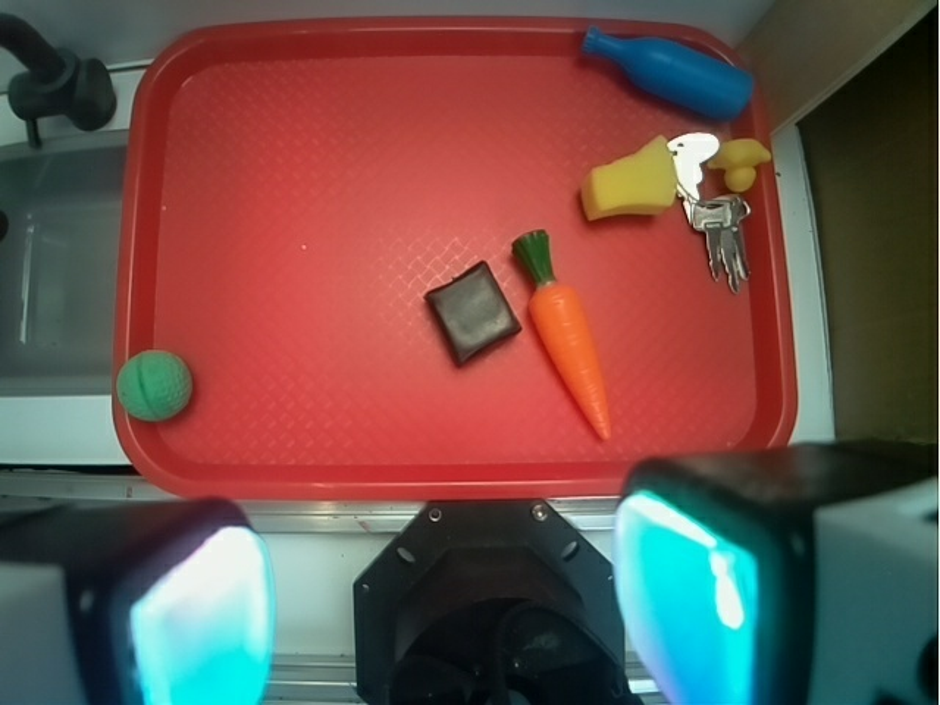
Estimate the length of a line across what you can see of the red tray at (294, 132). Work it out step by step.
Actual span: about 40.8 cm
Edge pixels: (121, 259), (783, 259)
Span in pixels = 783 - 121 = 662 px
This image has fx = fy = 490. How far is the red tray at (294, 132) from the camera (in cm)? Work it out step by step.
Distance = focal length * actual span / span in pixels = 490 * 40.8 / 662 = 30.2 cm
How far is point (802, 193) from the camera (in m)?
0.314
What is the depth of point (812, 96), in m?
0.265
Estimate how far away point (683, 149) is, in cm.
30.2
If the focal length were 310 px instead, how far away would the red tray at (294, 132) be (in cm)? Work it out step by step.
Distance = focal length * actual span / span in pixels = 310 * 40.8 / 662 = 19.1 cm
